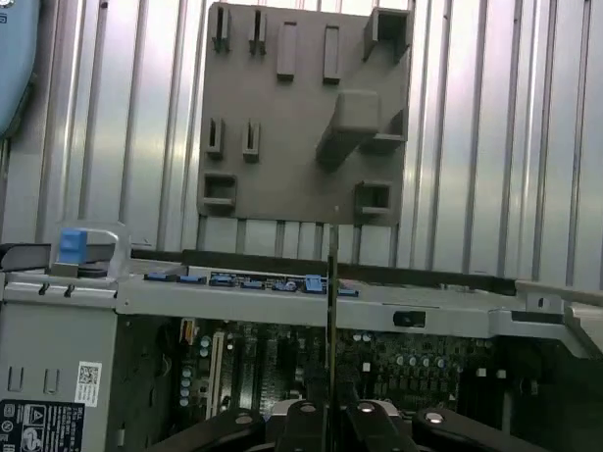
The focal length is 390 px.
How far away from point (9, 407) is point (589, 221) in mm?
533

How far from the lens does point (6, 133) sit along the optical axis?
1.187ft

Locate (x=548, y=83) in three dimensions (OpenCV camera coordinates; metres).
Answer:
(0.272, -0.156, 0.424)

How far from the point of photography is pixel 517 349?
37.3 centimetres

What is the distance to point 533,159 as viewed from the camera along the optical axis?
0.417 meters

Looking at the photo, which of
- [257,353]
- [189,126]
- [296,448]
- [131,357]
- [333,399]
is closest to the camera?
[296,448]

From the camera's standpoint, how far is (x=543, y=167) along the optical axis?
0.418 m

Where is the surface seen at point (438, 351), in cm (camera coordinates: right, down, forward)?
(13.8, 12.6, 38.5)

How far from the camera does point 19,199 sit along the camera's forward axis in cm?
38.1

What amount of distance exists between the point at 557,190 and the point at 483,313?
26.3 cm

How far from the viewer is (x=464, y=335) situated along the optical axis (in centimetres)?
23.4

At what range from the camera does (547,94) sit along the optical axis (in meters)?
0.422

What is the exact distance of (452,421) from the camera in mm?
105

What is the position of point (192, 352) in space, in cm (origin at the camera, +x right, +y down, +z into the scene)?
(-10.5, 12.2, 37.1)

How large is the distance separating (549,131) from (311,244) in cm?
28.9

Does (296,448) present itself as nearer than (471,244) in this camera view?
Yes

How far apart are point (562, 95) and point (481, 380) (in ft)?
1.048

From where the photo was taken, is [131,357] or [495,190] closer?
[131,357]

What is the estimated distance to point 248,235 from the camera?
395 mm

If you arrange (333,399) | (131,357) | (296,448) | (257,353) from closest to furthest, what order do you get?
(296,448) < (333,399) < (131,357) < (257,353)

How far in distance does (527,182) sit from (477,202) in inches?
2.44

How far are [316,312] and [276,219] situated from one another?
0.575ft

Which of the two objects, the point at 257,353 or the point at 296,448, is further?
the point at 257,353
